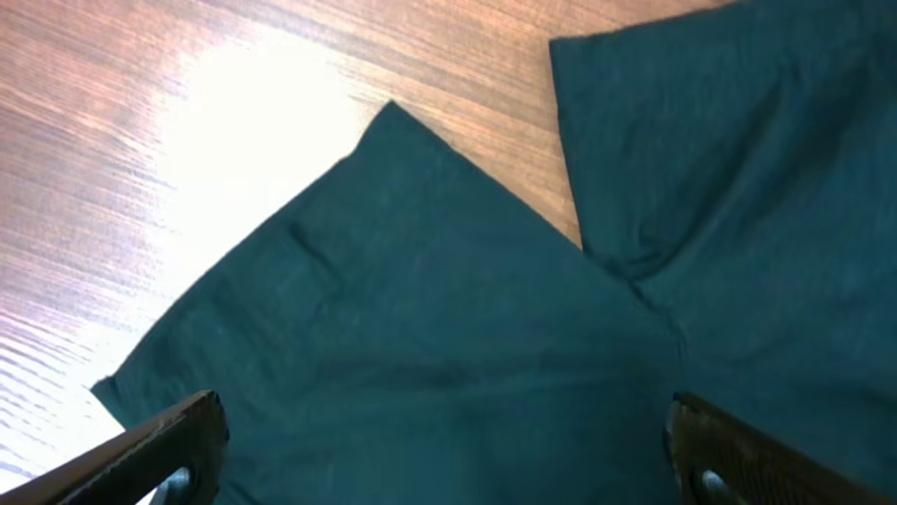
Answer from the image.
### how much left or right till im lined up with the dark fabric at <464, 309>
Right by 0.011 m

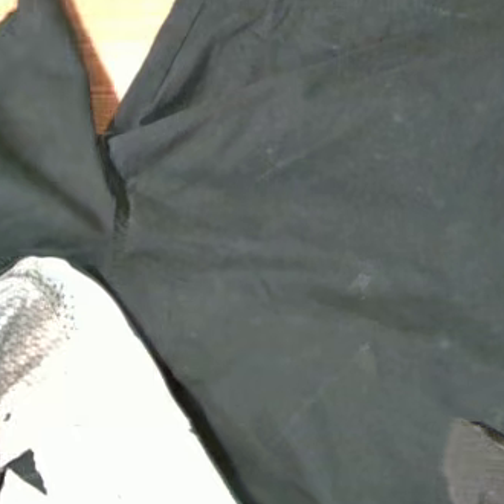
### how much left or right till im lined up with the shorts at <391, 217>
Right by 0.085 m

